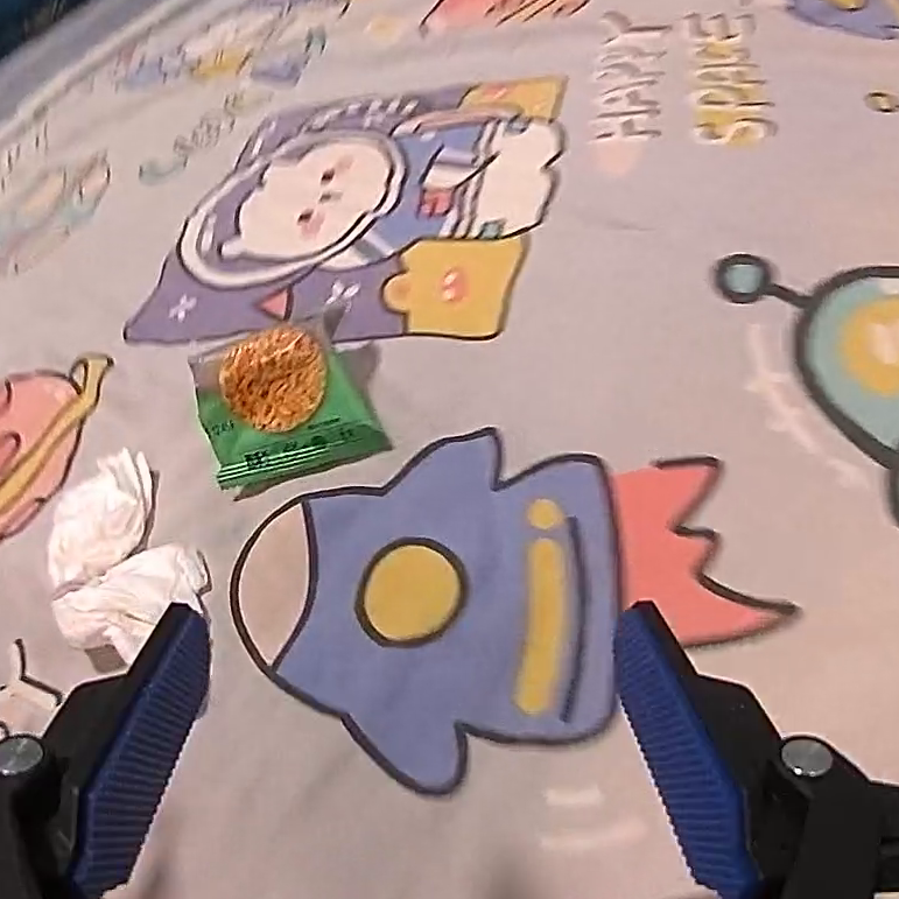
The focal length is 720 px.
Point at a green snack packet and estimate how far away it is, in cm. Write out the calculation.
Pixel: (288, 414)
Edge pixels: (203, 427), (354, 381)
Apparent size = sqrt((354 - 203)^2 + (427 - 381)^2) = 158 px
Physical size ≈ 7.0 cm
Distance = focal length * physical size / apparent size = 720 * 7.0 / 158 = 31.9 cm
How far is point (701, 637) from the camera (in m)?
0.222
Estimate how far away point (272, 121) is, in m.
0.539
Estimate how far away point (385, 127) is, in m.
0.477
